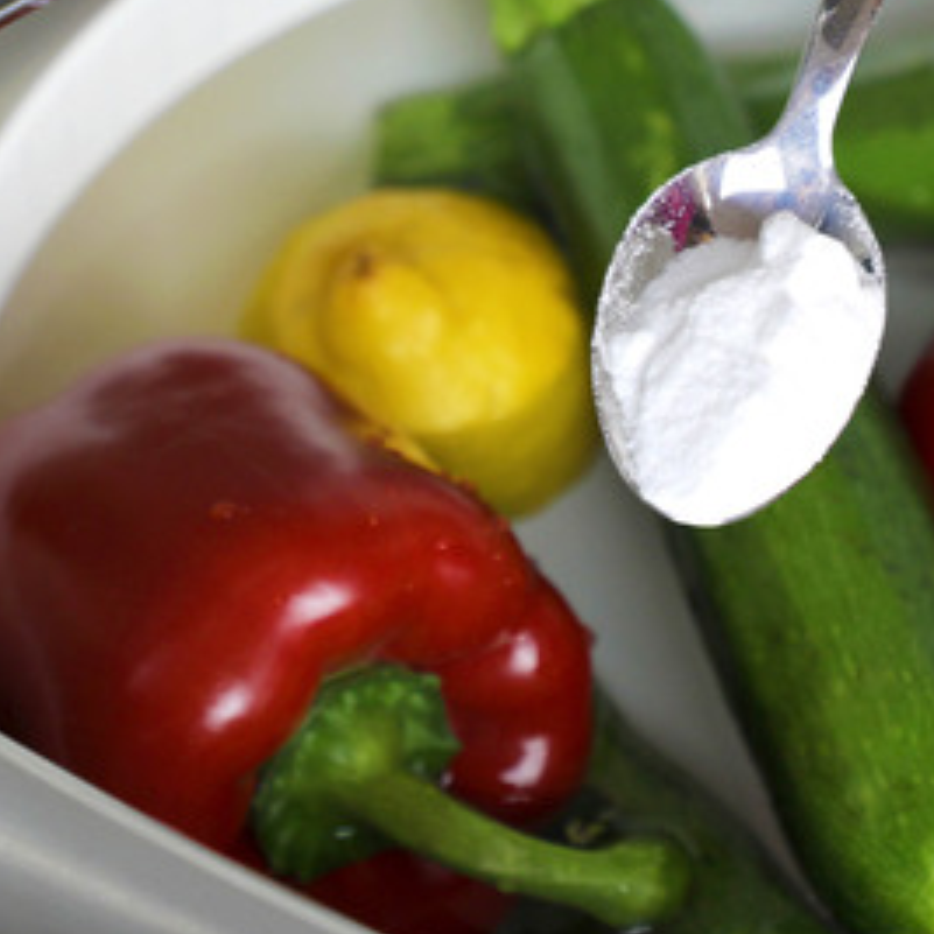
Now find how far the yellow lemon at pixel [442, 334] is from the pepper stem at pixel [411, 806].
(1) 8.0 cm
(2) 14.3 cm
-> 1
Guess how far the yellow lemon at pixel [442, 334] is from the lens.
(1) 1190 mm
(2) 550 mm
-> 2
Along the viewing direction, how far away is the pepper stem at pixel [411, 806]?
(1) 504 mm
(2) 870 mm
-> 1
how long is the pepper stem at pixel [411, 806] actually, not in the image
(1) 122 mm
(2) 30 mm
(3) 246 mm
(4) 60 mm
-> 4
